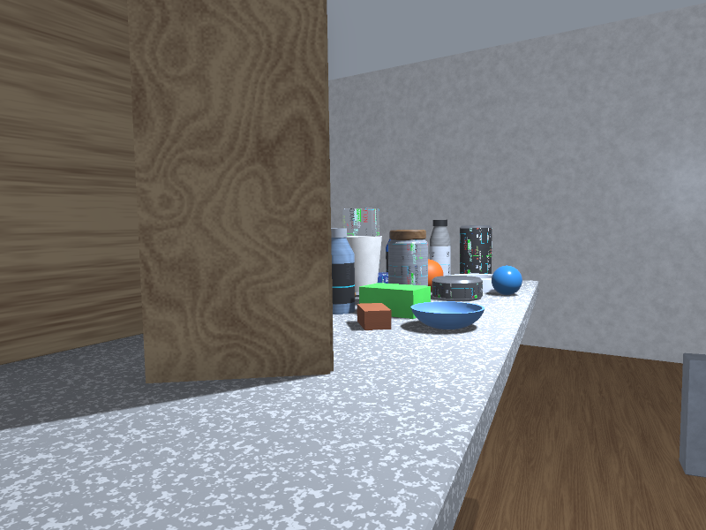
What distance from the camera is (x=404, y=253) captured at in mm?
782

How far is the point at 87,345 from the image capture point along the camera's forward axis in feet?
1.844

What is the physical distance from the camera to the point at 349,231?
1.063 meters

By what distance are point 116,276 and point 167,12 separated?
0.998ft

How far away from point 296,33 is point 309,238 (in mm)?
170

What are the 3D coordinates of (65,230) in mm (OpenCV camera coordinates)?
(-300, -36, 537)

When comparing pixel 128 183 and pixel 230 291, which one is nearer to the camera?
pixel 230 291

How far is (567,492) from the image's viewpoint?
198.8cm

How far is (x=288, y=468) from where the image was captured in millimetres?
278

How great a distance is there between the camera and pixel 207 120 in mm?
421

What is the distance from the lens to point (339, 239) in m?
0.746

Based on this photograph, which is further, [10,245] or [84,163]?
[84,163]

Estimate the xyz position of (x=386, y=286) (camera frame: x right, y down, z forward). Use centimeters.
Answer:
(4.9, 3.1, 74.2)

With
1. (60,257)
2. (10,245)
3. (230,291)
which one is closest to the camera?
(230,291)

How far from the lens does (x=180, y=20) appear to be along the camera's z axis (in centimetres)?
41.2

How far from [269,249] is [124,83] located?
0.314 metres

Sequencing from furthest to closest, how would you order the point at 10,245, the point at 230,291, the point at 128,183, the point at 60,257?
the point at 128,183
the point at 60,257
the point at 10,245
the point at 230,291

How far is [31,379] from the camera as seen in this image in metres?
0.448

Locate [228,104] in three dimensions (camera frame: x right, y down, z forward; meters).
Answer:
(-0.102, -0.131, 0.422)

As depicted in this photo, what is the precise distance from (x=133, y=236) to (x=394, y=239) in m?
0.374

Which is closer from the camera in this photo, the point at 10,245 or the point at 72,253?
the point at 10,245

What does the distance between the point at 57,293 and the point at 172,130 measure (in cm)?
23.9

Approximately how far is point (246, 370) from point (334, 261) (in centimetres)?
31.8
